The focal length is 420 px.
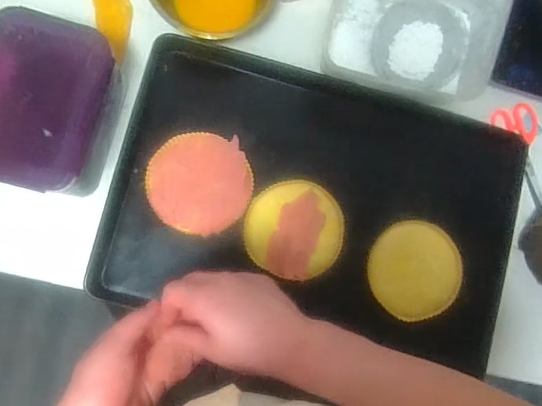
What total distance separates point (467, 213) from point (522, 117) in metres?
0.200

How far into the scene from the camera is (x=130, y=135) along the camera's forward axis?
62.6cm

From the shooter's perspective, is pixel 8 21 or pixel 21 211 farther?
pixel 21 211

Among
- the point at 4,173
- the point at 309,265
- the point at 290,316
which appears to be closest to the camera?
the point at 290,316

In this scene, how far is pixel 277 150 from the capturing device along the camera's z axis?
0.672 m

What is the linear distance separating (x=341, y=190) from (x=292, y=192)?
0.260ft

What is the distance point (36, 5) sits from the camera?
2.582 ft

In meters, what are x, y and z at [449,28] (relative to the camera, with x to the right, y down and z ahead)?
(0.273, -0.264, 0.642)

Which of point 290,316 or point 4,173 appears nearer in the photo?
point 290,316

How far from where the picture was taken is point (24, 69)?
544 millimetres

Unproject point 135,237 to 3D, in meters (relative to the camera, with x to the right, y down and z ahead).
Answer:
(-0.196, 0.053, 0.621)

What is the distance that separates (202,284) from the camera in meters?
0.402

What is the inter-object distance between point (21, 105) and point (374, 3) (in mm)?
512

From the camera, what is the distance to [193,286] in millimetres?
403

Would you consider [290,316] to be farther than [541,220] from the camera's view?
No

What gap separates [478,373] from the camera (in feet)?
1.930

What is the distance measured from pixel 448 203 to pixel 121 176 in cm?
49.3

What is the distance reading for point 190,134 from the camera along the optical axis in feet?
2.054

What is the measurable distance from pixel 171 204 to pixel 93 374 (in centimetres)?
30.1

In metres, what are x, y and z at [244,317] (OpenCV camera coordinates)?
(-0.023, 0.104, 0.373)

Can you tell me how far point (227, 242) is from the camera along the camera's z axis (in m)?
0.615

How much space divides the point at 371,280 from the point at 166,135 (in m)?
0.379

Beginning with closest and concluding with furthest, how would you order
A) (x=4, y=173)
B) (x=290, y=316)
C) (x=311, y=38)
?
(x=290, y=316) < (x=4, y=173) < (x=311, y=38)
